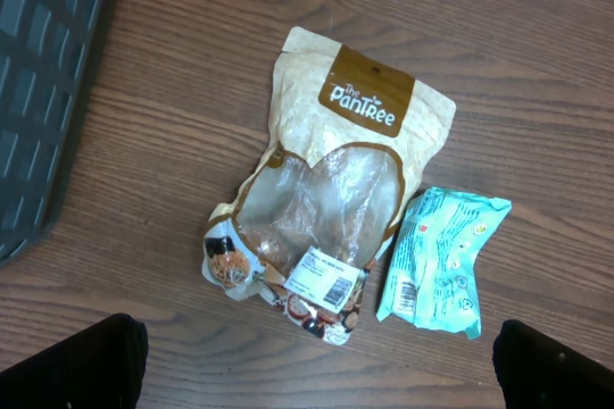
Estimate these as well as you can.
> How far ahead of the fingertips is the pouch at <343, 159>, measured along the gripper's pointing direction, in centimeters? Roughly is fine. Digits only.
20
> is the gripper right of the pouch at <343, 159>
No
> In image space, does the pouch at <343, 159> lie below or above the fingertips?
Above
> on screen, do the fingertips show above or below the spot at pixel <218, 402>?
Above
